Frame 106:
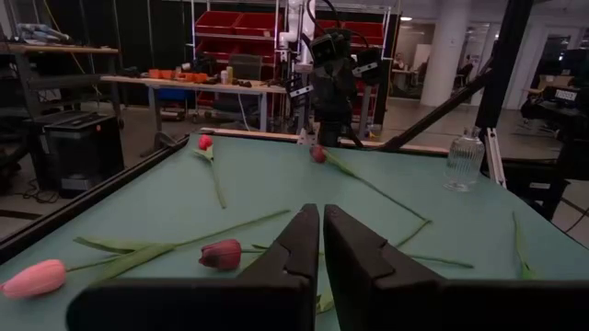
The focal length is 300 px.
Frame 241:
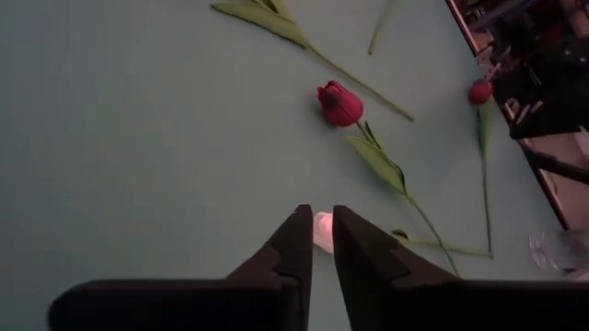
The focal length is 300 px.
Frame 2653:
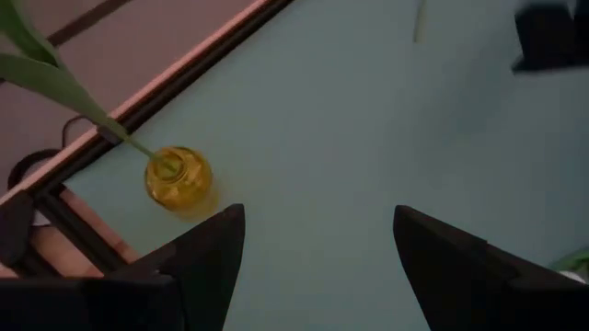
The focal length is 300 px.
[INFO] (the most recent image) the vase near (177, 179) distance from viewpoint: 28 centimeters.
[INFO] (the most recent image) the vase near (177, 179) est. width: 6 centimeters.
